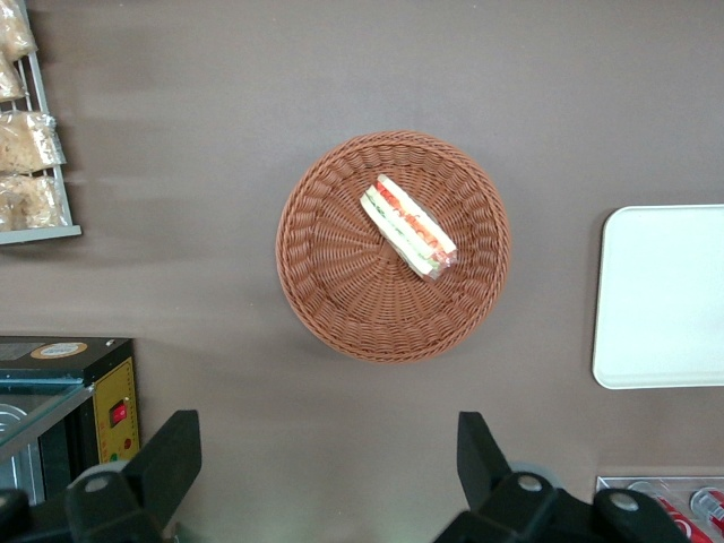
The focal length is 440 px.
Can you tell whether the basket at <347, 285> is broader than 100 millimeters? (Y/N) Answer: Y
